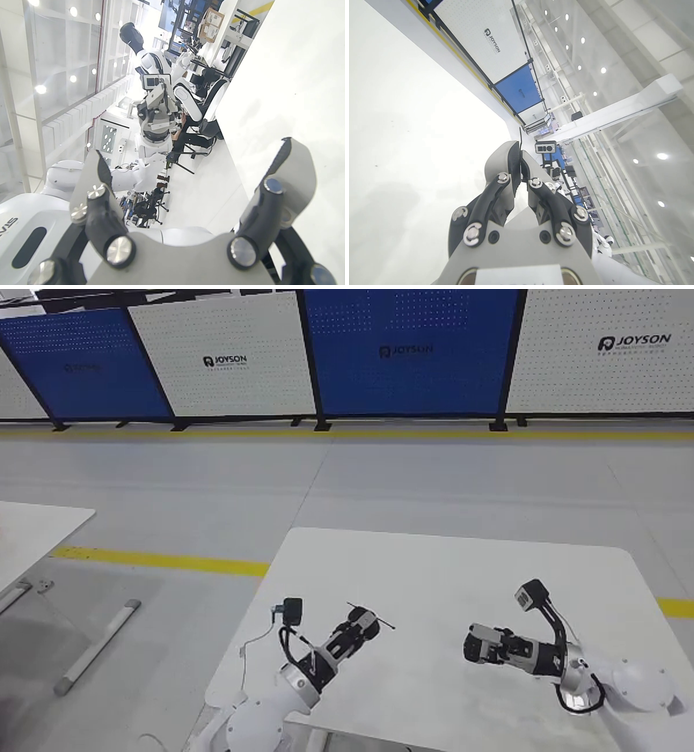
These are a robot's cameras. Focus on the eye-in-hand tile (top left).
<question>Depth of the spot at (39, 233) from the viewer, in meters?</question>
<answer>It's roughly 0.363 m from the lens.</answer>
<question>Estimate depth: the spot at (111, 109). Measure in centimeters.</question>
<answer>The spot at (111, 109) sits about 502.6 cm away.</answer>
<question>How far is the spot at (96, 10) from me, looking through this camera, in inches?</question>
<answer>The camera is 160.1 in from the spot at (96, 10).</answer>
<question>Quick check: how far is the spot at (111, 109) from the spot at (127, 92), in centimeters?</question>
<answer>Close to 70.7 cm.</answer>
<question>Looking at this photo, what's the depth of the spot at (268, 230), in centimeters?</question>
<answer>Maybe 6.2 cm.</answer>
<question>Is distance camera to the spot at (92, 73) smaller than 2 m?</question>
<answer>No</answer>
